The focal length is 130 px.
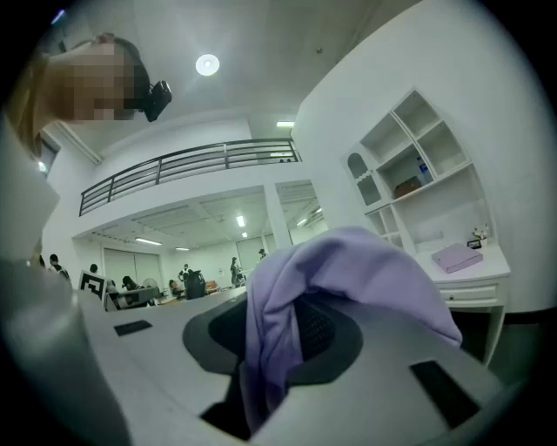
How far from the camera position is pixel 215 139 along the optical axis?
2.773m

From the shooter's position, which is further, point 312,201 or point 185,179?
point 312,201

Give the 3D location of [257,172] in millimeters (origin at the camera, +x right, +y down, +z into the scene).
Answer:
(-369, -922, 2369)

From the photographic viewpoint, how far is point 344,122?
1.403 metres

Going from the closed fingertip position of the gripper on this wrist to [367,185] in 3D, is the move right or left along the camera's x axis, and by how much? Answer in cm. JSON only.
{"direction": "right", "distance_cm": 85.8}

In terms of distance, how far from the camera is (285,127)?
15.279 feet

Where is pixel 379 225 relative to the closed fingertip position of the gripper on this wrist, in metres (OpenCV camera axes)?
(1.065, -0.012, 1.057)

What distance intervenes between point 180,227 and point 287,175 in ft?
12.342

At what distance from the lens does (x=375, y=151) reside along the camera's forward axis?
107.1 cm

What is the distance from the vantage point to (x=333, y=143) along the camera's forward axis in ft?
5.626

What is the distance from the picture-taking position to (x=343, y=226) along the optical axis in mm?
1951

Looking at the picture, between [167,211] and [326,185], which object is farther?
[167,211]

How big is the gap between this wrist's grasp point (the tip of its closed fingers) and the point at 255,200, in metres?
3.353

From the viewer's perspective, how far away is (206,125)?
111.88 inches

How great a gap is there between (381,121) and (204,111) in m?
3.920

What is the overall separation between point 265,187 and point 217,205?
58.15 inches

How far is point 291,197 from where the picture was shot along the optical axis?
12.696 ft

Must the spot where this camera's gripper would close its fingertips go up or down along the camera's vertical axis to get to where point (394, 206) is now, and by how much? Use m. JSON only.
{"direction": "up", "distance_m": 0.182}

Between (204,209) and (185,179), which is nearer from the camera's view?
(185,179)

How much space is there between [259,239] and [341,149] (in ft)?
19.663

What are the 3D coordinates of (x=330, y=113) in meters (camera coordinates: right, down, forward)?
(0.800, -1.610, 1.568)

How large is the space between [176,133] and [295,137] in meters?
3.146

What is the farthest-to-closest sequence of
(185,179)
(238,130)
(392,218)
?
(238,130)
(185,179)
(392,218)

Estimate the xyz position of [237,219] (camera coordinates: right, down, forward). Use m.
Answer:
(-1.150, -0.036, 3.722)

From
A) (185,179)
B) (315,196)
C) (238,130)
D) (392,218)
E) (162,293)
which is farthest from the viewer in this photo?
(162,293)

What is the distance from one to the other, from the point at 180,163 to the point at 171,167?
21.4cm

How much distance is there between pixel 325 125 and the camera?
1741 millimetres
